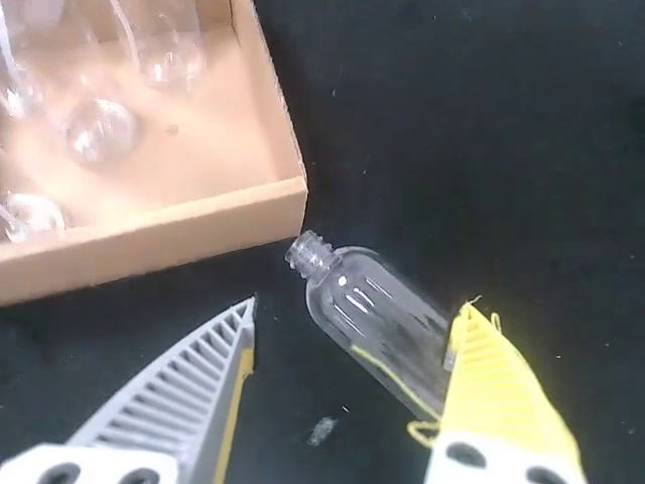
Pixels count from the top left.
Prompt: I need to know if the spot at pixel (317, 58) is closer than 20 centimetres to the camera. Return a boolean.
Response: false

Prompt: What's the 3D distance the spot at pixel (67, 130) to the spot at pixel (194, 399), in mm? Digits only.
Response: 211

